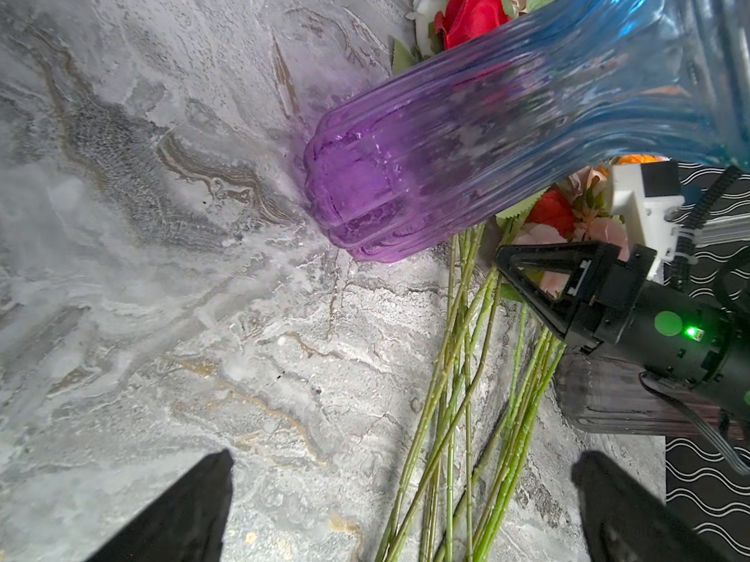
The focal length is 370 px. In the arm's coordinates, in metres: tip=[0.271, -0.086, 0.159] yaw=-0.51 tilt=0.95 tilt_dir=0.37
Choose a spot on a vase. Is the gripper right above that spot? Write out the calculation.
Vase: at (488, 135)
Going straight down, the gripper lands at: (222, 420)
Gap right in the image ≈ 0.056 m
Gap up in the image ≈ 0.119 m
Image right, in the arm's axes = (cos(yaw), sin(yaw)) = (cos(-0.51), sin(-0.51)) = (0.873, -0.488)
Image up, in the arm's axes = (-sin(yaw), cos(yaw)) = (0.488, 0.873)
Move = gap right × image right + gap up × image up = 0.056 × (0.873, -0.488) + 0.119 × (0.488, 0.873) = (0.107, 0.077) m
Target = tip + move = (0.271, -0.086) + (0.107, 0.077) = (0.378, -0.009) m
Length of the move = √(0.107² + 0.077²) = 0.132 m
Lined up (within 0.02 m)? 0.132 ≥ 0.02, so no
